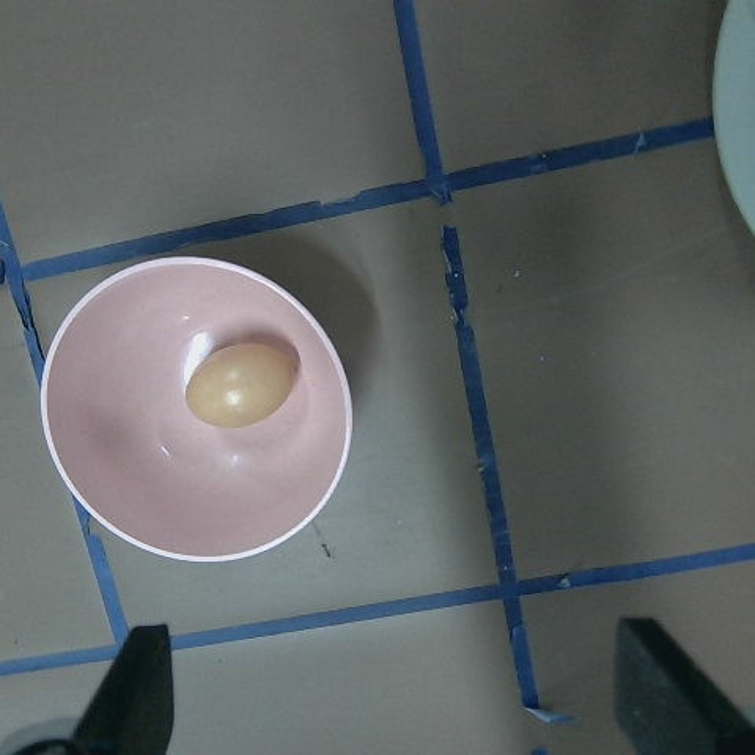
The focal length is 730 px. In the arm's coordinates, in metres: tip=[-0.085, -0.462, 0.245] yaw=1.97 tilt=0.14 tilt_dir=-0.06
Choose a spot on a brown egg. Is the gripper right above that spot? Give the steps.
Brown egg: pixel (244, 381)
Spot straight below the gripper: (381, 379)
Error right in the image ≈ -0.071 m
Error up in the image ≈ 0.007 m
Image right, in the arm's axes = (cos(yaw), sin(yaw)) = (cos(1.97), sin(1.97)) = (-0.389, 0.921)
Image up, in the arm's axes = (-sin(yaw), cos(yaw)) = (-0.921, -0.389)
Move = error right × image right + error up × image up = -0.071 × (-0.389, 0.921) + 0.007 × (-0.921, -0.389) = (0.021, -0.068) m
Target = tip + move = (-0.085, -0.462) + (0.021, -0.068) = (-0.064, -0.530) m
Length of the move = √(0.021² + (-0.068)²) = 0.071 m
Lined up (within 0.02 m)? 0.071 ≥ 0.02, so no
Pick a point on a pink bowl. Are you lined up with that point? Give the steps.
Pink bowl: pixel (189, 488)
Spot straight below the gripper: (381, 379)
Error right in the image ≈ -0.105 m
Error up in the image ≈ -0.056 m
Image right, in the arm's axes = (cos(yaw), sin(yaw)) = (cos(1.97), sin(1.97)) = (-0.389, 0.921)
Image up, in the arm's axes = (-sin(yaw), cos(yaw)) = (-0.921, -0.389)
Move = error right × image right + error up × image up = -0.105 × (-0.389, 0.921) + (-0.056) × (-0.921, -0.389) = (0.092, -0.075) m
Target = tip + move = (-0.085, -0.462) + (0.092, -0.075) = (0.007, -0.537) m
Length of the move = √(0.092² + (-0.075)²) = 0.119 m
Lined up (within 0.02 m)? 0.119 ≥ 0.02, so no
